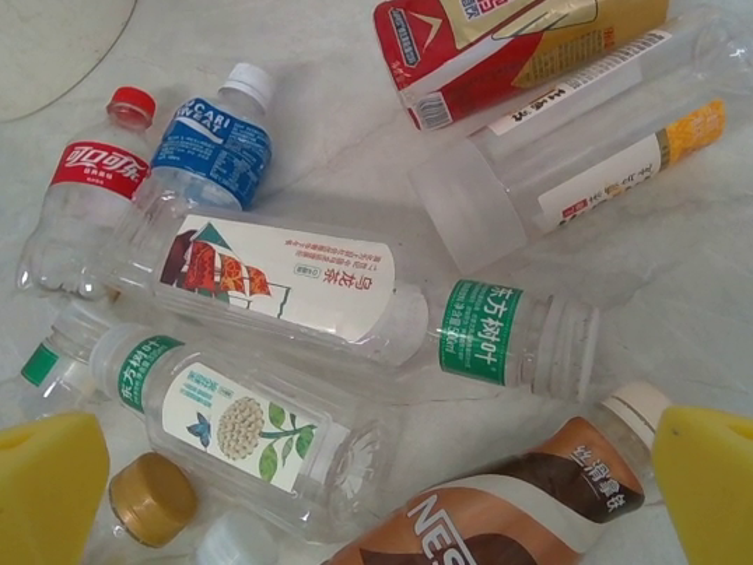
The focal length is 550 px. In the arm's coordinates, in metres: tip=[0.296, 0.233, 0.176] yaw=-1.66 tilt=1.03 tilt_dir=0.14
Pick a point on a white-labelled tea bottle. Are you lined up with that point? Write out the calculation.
White-labelled tea bottle: at (279, 279)
Spot straight below the gripper: (499, 493)
Gap right in the picture ~ -0.082 m
Gap up in the picture ~ 0.086 m
Picture right, in the arm's axes = (cos(yaw), sin(yaw)) = (cos(-1.66), sin(-1.66)) = (-0.089, -0.996)
Picture up, in the arm's axes = (-sin(yaw), cos(yaw)) = (0.996, -0.089)
Move = gap right * picture right + gap up * picture up = -0.082 * (-0.089, -0.996) + 0.086 * (0.996, -0.089) = (0.093, 0.074) m
Goal = tip + move = (0.296, 0.233) + (0.093, 0.074) = (0.389, 0.307) m
Distance to move = sqrt(0.093**2 + 0.074**2) = 0.119 m
Lined up (within 0.02 m)? 0.119 >= 0.02, so no
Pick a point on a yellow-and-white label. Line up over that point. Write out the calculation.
Yellow-and-white label: at (616, 182)
Spot straight below the gripper: (499, 493)
Gap right in the picture ~ 0.063 m
Gap up in the picture ~ 0.120 m
Picture right, in the arm's axes = (cos(yaw), sin(yaw)) = (cos(-1.66), sin(-1.66)) = (-0.089, -0.996)
Picture up, in the arm's axes = (-sin(yaw), cos(yaw)) = (0.996, -0.089)
Move = gap right * picture right + gap up * picture up = 0.063 * (-0.089, -0.996) + 0.120 * (0.996, -0.089) = (0.114, -0.073) m
Goal = tip + move = (0.296, 0.233) + (0.114, -0.073) = (0.410, 0.160) m
Distance to move = sqrt(0.114**2 + (-0.073)**2) = 0.135 m
Lined up before the move (within 0.02 m)? 0.135 >= 0.02, so no
